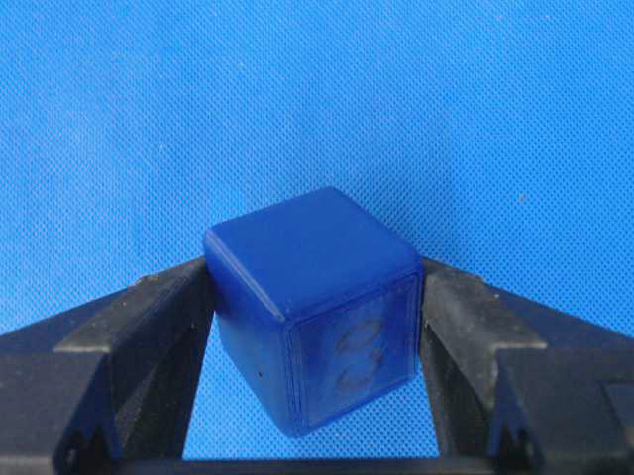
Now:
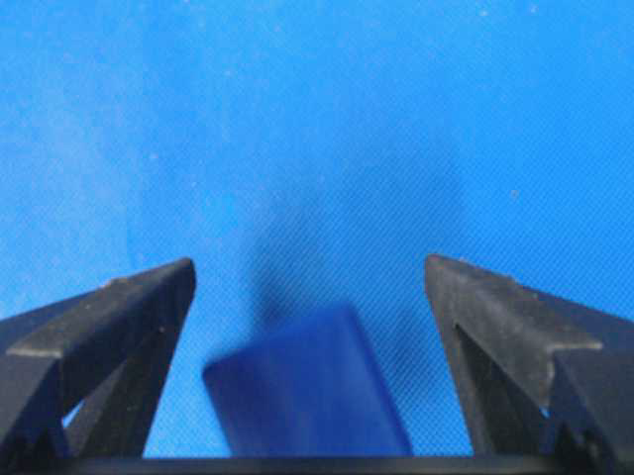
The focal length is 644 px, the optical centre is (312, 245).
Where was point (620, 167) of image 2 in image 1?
[626, 176]
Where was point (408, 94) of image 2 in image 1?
[421, 94]
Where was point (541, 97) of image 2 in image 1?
[552, 103]
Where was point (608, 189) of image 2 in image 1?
[614, 197]
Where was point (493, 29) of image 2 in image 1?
[508, 33]
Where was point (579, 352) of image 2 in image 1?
on the gripper
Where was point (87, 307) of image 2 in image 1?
on the gripper
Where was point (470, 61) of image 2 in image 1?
[483, 64]
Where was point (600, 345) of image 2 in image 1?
on the gripper
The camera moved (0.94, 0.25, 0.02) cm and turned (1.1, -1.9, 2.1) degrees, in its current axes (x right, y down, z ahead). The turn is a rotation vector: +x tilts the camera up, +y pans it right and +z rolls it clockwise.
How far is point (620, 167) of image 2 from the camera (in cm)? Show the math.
Same point in image 1: (626, 176)
Lens distortion: small
Corrected for the turn = (626, 176) rotated by (-1.1, 1.9, -2.1) degrees = (650, 175)
Shift in x = 650 − 620 = 30 px
Pixels from centre = 650 − 312 = 338 px
Depth = (focal length × move right − pixels from centre × move ahead) ÷ shift = (644 × 0.94 − 338 × 0.02) ÷ 30 = (605.36 − 6.76) ÷ 30 = 598.6 ÷ 30 = 20.0 cm
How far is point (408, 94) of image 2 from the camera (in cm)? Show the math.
Same point in image 1: (421, 94)
Lens distortion: small
Corrected for the turn = (421, 94) rotated by (-1.1, 1.9, -2.1) degrees = (437, 102)
Shift in x = 437 − 408 = 29 px
Pixels from centre = 437 − 312 = 125 px
Depth = (focal length × move right − pixels from centre × move ahead) ÷ shift = (644 × 0.94 − 125 × 0.02) ÷ 29 = (605.36 − 2.5) ÷ 29 = 602.86 ÷ 29 = 20.8 cm
